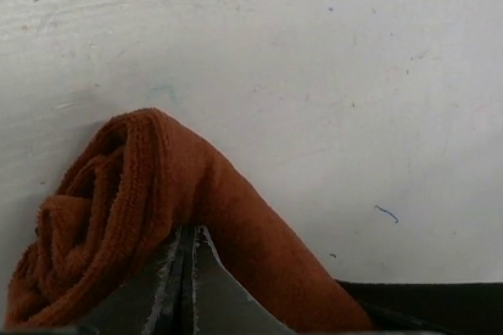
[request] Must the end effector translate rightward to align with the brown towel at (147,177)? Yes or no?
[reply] no
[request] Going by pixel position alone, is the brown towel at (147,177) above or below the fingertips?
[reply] above
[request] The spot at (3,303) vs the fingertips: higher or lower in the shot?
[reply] lower
